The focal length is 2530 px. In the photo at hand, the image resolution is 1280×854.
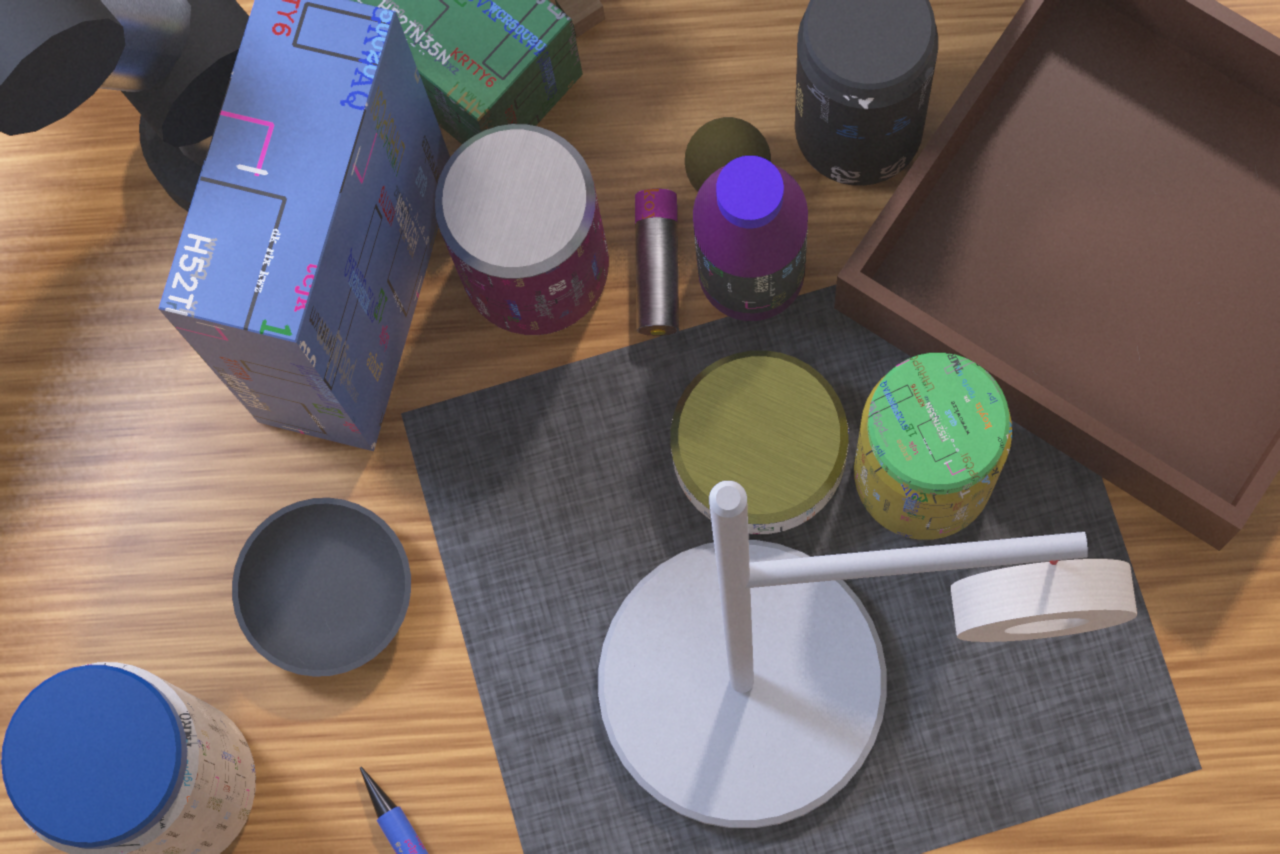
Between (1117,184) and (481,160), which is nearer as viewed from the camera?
(481,160)

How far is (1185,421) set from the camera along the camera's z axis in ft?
4.030

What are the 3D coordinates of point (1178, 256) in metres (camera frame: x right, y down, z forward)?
(0.265, -0.084, 1.247)

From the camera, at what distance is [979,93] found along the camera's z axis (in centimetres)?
121.4

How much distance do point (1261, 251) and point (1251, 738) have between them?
0.784ft

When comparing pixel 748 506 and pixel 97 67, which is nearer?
pixel 97 67

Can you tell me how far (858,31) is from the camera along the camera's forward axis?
113.9cm

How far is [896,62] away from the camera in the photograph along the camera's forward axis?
3.723ft

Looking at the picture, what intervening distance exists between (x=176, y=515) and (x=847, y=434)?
33.1 centimetres

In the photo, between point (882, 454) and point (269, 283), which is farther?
point (882, 454)

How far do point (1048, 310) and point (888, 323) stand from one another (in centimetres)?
8.6

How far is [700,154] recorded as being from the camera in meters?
1.234

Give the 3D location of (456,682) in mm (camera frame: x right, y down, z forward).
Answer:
(-88, 123, 1221)

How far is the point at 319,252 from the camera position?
1050 millimetres

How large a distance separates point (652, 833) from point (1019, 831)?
173 millimetres

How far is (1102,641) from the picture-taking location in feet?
3.969

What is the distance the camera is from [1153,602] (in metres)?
1.213
